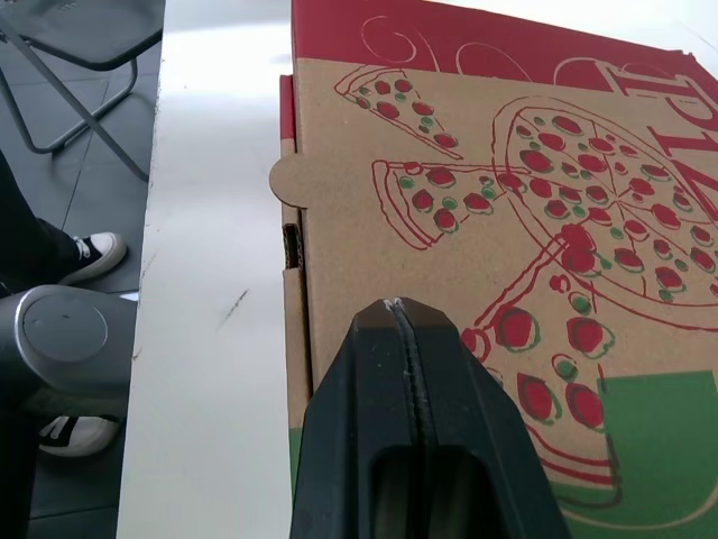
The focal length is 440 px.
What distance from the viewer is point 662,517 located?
3.59 inches

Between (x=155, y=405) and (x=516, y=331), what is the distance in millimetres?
147

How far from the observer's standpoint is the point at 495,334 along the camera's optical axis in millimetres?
110

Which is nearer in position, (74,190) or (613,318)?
(613,318)

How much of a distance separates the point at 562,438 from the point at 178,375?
5.95 inches

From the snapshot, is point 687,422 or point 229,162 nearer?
point 687,422

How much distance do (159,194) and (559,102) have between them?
0.206m

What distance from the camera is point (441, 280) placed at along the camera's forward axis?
0.116m

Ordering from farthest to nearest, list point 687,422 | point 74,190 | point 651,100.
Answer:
1. point 74,190
2. point 651,100
3. point 687,422

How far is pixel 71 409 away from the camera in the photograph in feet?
1.134

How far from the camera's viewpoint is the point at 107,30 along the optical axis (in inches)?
37.55

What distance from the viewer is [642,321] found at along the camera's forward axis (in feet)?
0.389

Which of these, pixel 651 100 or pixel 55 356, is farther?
pixel 55 356

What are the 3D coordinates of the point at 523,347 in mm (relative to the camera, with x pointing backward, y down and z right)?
(-109, 19, 41)

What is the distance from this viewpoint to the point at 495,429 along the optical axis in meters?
0.063

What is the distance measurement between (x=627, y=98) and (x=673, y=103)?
23 millimetres

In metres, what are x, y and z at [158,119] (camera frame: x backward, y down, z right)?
(-0.283, -0.099, -0.131)

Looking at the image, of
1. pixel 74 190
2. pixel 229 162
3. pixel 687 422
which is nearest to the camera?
pixel 687 422

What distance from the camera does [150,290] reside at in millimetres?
209

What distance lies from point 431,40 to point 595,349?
0.135 m

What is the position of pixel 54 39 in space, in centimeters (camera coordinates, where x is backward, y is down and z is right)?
(-93.5, -50.1, -65.9)

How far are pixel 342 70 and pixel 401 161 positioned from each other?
1.86 inches

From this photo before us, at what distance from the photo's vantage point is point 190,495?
160 millimetres
